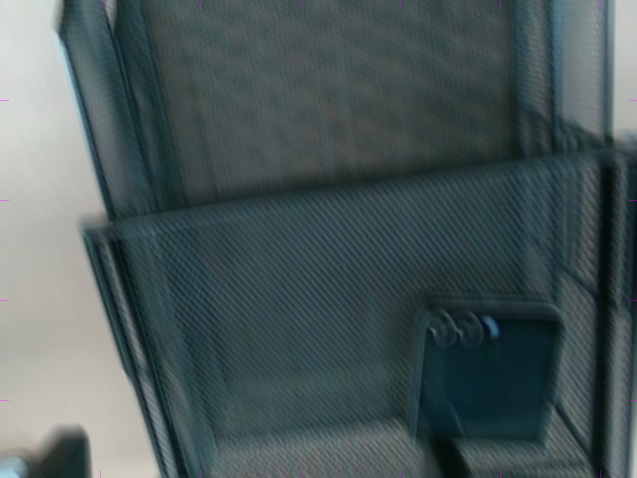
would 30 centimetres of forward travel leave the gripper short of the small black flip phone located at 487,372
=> No.
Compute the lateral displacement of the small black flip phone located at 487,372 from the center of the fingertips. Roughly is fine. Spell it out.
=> Right eleven centimetres.
